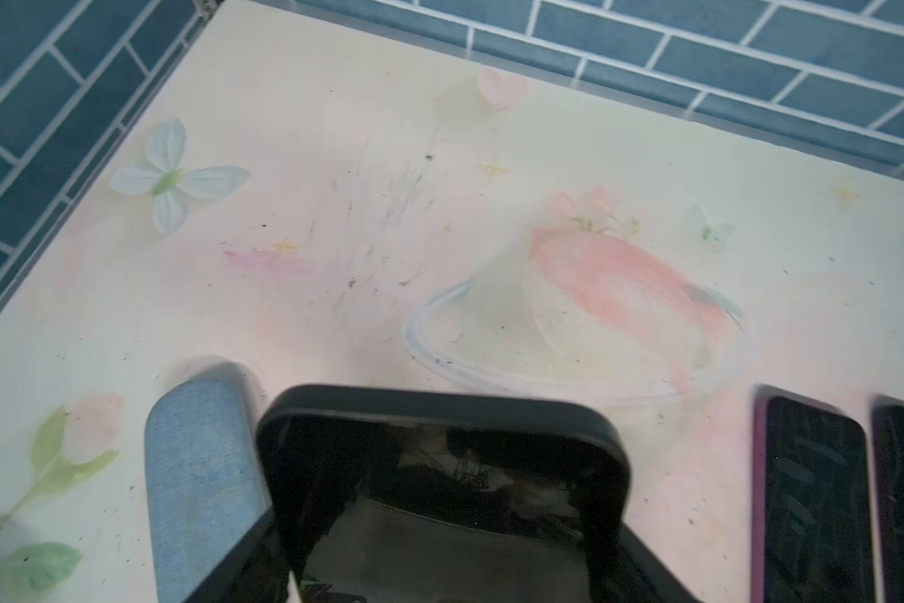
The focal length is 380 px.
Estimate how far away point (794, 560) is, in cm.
24.6
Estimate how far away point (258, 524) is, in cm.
7.3
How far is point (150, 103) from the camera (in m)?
0.369
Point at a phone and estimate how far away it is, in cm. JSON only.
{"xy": [810, 458], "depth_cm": 26.6}
